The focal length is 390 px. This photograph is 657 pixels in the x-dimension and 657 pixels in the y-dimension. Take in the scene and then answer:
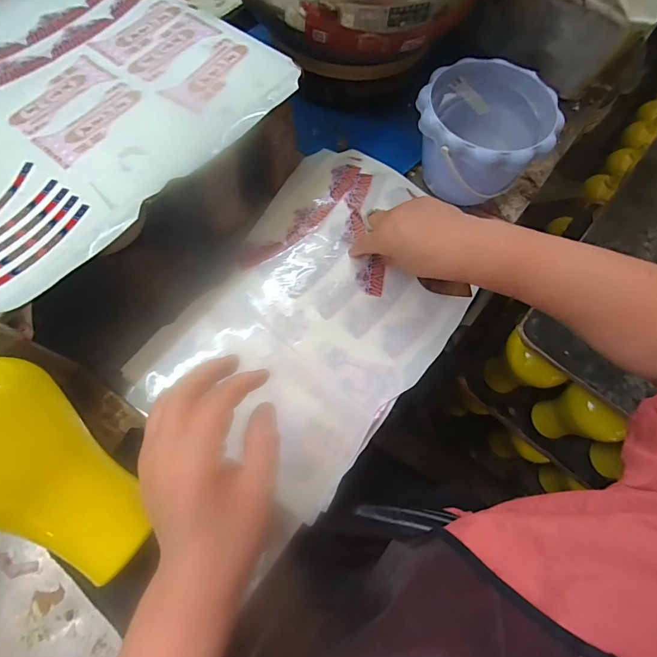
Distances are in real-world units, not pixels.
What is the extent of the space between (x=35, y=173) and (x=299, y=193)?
28.1 cm

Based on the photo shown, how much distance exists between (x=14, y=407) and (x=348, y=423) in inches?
11.03

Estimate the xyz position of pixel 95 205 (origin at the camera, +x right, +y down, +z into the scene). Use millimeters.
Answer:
(-209, -110, 357)

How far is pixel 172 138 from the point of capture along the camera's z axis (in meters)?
0.381

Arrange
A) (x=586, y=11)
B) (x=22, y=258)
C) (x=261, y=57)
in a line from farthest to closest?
(x=586, y=11), (x=261, y=57), (x=22, y=258)

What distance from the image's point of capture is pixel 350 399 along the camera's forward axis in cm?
42.6

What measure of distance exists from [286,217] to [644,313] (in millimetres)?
389

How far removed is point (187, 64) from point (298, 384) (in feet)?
1.185

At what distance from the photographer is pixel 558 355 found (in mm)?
546

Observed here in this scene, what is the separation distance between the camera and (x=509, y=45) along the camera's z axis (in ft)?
1.985

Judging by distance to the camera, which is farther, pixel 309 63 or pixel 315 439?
pixel 309 63

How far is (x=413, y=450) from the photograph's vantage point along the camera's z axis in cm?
106.4

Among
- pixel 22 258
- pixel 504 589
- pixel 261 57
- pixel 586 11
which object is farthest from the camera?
pixel 586 11

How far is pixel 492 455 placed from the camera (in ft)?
3.126

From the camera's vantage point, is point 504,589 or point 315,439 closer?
point 504,589

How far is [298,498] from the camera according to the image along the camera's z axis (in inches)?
15.03

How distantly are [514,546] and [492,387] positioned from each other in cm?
55.3

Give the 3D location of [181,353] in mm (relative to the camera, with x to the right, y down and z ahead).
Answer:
(-160, 28, 434)

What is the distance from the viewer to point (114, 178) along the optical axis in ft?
1.207

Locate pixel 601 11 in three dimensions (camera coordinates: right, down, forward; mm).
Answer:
(331, -384, 476)

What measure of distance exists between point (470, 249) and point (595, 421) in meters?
0.410

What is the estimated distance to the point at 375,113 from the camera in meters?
0.607

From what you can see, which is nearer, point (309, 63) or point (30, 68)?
point (30, 68)
